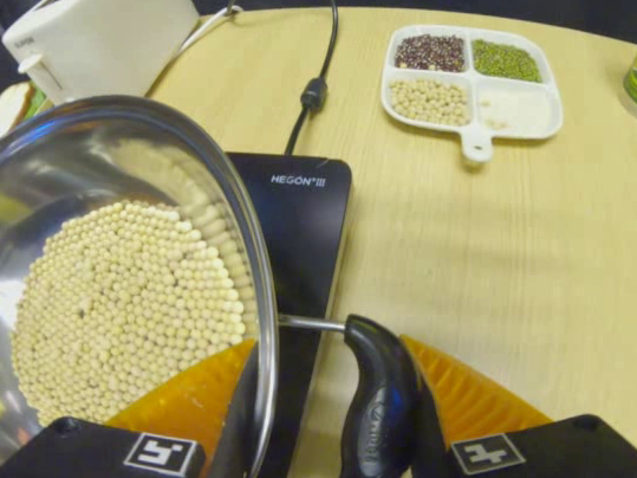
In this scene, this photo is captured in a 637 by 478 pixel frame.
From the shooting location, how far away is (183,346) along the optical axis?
17.8cm

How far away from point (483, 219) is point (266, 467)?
0.221 m

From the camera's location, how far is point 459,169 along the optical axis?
0.882ft

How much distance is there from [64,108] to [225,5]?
463 millimetres

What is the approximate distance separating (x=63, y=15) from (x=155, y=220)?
24.3cm

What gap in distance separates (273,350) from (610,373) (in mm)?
219

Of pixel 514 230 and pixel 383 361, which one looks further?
pixel 514 230

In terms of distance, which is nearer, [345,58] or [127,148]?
[127,148]

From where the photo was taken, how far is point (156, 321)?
186 millimetres

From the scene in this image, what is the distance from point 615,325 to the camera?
193mm

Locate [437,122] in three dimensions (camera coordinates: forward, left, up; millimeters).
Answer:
(274, -94, 102)

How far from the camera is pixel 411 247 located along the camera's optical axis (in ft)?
0.819

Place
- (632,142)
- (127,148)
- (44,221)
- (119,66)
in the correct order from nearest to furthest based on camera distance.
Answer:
(127,148)
(44,221)
(632,142)
(119,66)

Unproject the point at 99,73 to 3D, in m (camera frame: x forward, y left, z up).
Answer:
(0.297, 0.218, 0.178)

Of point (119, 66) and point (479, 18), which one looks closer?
point (119, 66)

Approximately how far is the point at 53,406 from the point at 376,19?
50.9cm

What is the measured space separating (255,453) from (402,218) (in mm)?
202

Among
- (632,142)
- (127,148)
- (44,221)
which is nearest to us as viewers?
(127,148)

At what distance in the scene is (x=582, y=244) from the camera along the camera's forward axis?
0.224 m

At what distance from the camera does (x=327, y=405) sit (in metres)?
0.206

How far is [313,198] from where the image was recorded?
21.5 cm

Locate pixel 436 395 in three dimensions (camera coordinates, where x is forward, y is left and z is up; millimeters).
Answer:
(101, -35, -54)

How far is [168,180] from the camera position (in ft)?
0.663
